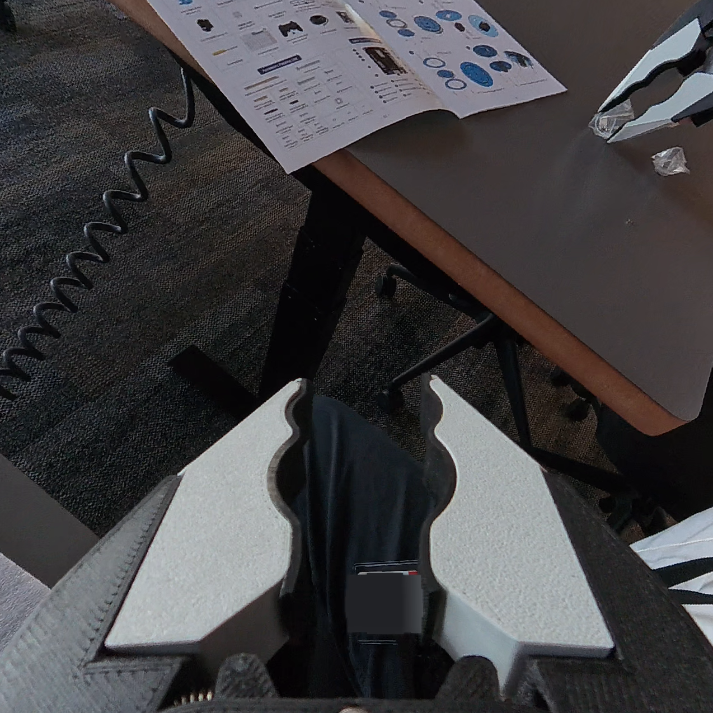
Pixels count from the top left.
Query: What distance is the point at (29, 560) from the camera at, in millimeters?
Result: 227 millimeters
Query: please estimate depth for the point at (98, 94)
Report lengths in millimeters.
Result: 1491 millimeters
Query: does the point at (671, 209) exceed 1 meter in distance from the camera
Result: no
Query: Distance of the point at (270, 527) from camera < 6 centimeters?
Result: no
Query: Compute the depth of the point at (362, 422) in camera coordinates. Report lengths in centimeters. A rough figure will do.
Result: 51 centimeters
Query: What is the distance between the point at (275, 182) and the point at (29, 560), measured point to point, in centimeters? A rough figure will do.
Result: 145 centimeters
